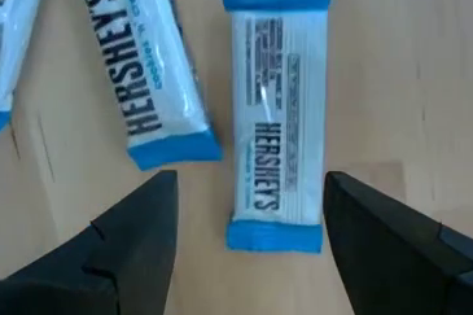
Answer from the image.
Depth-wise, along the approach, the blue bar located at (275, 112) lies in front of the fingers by 3.3 centimetres.
